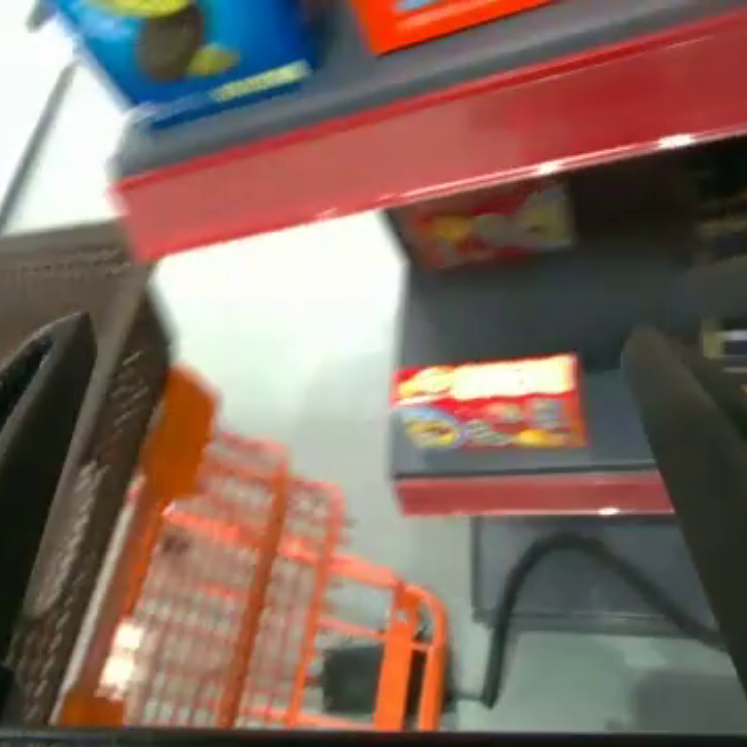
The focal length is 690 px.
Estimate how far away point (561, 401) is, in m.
0.533
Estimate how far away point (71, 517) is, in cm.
35.8
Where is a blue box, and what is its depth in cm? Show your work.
Pixel: (196, 59)
Edge pixels: (96, 63), (316, 63)
Span in the image = 316 − 96 = 220 px
True span ≈ 9.6 cm
Depth = focal length × true span / span in the image = 690 × 9.6 / 220 = 30.1 cm
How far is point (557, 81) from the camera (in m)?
0.241
